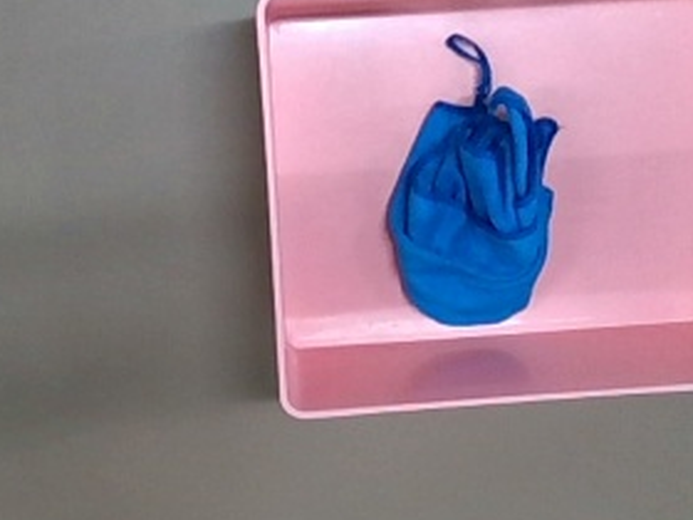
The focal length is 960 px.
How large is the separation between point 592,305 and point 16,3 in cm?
42.4

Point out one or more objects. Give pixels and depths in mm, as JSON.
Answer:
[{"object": "wad", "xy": [473, 229], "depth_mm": 622}]

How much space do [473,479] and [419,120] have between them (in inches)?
9.88

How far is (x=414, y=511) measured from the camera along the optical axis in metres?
0.679

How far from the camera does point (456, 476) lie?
26.67 inches

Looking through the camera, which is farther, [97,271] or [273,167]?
[97,271]

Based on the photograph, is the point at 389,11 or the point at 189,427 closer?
the point at 389,11

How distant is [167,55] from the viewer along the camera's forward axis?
0.594m

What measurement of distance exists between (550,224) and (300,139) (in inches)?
6.79

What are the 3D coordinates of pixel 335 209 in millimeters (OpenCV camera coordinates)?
(-9, -33, 630)

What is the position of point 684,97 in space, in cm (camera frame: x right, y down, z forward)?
(21.3, -10.4, 64.1)

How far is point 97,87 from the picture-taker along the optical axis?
0.592 metres

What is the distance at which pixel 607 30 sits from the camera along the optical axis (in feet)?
2.054

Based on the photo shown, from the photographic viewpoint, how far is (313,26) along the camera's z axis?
1.979 ft

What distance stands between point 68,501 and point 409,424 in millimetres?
242

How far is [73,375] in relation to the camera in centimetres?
62.9

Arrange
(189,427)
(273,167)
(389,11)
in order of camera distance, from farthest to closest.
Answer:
1. (189,427)
2. (389,11)
3. (273,167)

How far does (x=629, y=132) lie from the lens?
0.641 metres
